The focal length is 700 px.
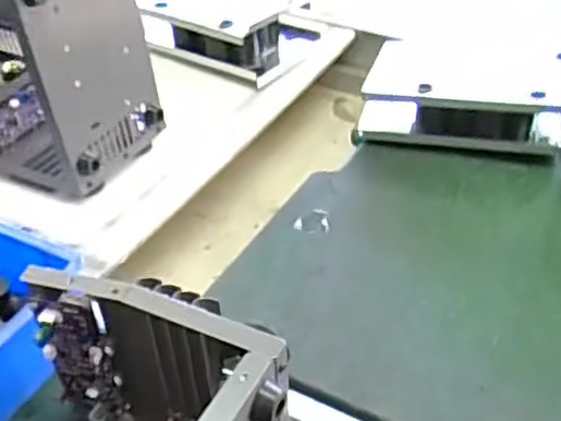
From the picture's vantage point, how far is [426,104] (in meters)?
0.759

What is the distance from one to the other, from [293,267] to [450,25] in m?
0.542

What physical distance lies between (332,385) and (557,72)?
438 mm

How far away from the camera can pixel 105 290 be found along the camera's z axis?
0.436 meters

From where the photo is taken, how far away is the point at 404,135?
0.791m

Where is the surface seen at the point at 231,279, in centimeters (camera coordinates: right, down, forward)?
(-4.4, 6.3, 63.6)

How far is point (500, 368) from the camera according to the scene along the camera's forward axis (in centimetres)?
55.8

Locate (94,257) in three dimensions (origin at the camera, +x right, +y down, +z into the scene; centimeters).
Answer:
(-18.0, 4.7, 68.4)

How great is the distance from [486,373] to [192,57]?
597 mm

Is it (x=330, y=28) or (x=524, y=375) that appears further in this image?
(x=330, y=28)

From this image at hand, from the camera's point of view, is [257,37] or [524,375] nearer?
[524,375]

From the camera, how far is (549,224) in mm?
676

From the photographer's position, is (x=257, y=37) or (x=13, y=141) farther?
(x=257, y=37)

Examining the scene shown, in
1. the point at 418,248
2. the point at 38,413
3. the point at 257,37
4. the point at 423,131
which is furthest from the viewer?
the point at 257,37

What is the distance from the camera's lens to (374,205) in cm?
70.4

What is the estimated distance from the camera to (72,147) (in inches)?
28.13

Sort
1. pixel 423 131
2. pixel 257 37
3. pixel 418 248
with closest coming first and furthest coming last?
pixel 418 248 < pixel 423 131 < pixel 257 37

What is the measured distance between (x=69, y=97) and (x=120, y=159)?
10.8 centimetres

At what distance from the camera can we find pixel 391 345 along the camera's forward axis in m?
0.566

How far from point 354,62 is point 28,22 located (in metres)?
0.517

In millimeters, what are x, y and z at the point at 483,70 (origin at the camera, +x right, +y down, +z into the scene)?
(232, -160, 798)

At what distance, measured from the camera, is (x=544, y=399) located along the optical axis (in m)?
0.536

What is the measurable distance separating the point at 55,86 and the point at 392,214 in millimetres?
347
